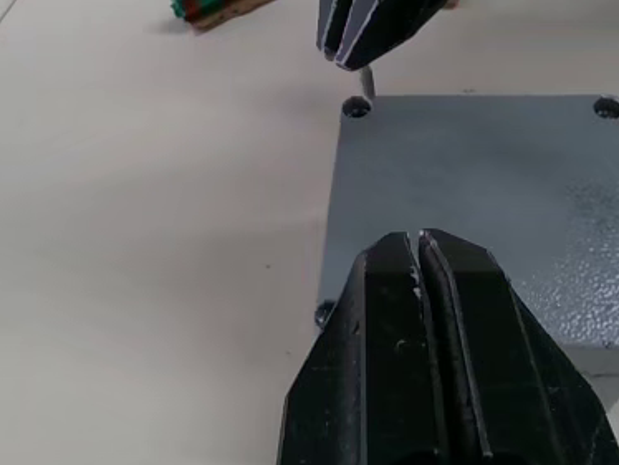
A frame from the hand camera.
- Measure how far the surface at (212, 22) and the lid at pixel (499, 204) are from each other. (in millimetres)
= 195
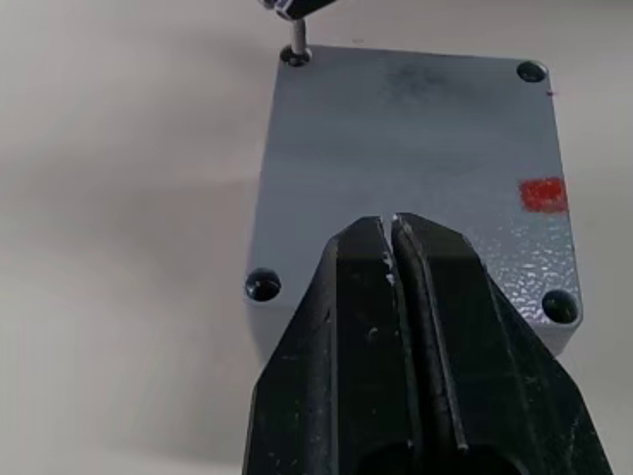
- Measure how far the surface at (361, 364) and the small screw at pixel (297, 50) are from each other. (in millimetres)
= 123
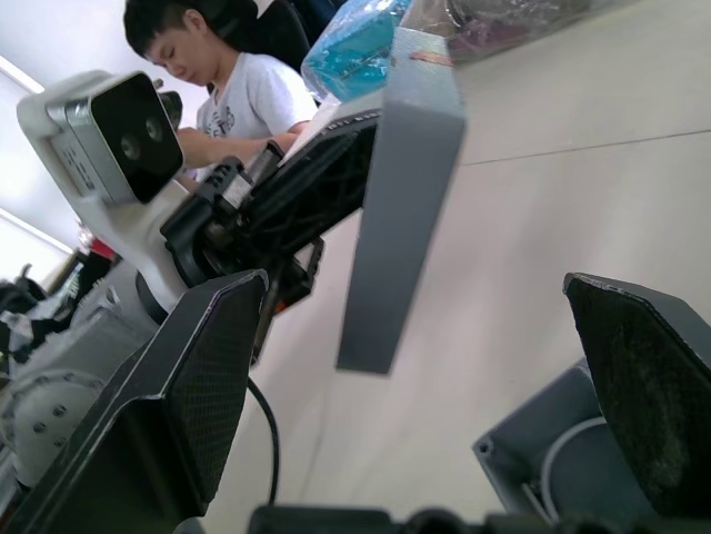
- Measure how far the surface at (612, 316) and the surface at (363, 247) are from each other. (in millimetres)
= 52
